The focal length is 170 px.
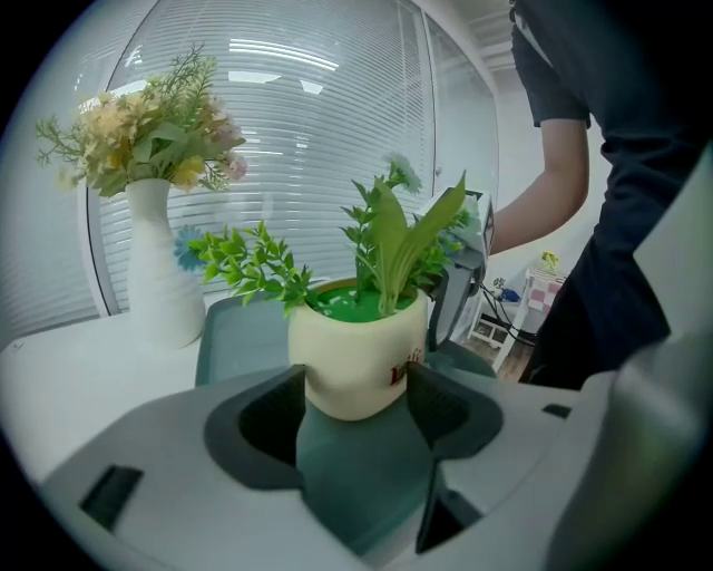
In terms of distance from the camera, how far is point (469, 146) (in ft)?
2.091

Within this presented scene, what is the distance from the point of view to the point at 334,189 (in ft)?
1.258

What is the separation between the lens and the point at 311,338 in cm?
8.7

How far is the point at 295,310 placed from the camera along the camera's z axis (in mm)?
94

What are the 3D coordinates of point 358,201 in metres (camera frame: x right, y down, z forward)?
(0.004, -0.228, 0.424)

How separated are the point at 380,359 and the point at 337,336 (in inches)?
1.07

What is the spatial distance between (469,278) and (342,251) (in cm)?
34.8

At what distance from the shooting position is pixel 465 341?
1172 mm

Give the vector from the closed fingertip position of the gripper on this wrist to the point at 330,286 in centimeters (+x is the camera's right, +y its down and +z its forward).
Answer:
(-2.6, -5.3, 0.4)

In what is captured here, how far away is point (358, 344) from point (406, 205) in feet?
1.817

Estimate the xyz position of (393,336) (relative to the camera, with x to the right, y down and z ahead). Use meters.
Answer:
(0.020, 0.027, 0.085)

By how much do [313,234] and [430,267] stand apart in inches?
13.63

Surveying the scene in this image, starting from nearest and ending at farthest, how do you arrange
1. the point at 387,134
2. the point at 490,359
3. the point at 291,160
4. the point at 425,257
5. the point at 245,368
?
the point at 425,257 → the point at 245,368 → the point at 291,160 → the point at 387,134 → the point at 490,359

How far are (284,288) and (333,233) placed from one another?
35.4 centimetres

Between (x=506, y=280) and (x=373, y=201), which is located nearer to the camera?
(x=373, y=201)

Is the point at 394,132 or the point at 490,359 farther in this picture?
the point at 490,359

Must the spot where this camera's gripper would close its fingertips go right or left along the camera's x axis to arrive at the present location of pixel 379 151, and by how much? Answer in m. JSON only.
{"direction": "right", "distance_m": 0.058}

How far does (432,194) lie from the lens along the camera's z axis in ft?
1.858

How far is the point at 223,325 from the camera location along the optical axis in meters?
0.190

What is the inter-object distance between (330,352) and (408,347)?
0.045m

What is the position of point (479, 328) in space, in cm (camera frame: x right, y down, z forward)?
(113.6, 39.8, 131.8)

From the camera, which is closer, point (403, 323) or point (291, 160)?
point (403, 323)

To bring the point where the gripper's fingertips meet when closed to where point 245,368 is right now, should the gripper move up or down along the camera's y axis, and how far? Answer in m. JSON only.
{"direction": "down", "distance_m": 0.027}

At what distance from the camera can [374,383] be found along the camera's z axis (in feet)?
0.290

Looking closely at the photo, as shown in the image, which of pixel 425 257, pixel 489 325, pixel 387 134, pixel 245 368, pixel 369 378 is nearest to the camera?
pixel 369 378

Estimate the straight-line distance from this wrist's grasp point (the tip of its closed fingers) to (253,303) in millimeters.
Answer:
232

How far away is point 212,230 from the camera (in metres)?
0.273
